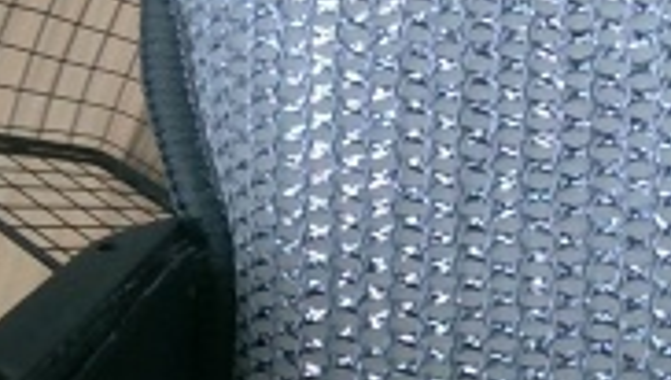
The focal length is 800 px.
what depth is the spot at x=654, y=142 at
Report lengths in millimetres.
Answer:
75 millimetres
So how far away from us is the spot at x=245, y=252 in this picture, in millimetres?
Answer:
84 millimetres
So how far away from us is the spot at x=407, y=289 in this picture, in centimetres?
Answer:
7.9 centimetres
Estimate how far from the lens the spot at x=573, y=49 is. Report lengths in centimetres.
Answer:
7.6 centimetres
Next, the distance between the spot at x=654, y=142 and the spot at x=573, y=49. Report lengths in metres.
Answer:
0.012 metres
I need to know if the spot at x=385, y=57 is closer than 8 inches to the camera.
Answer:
yes
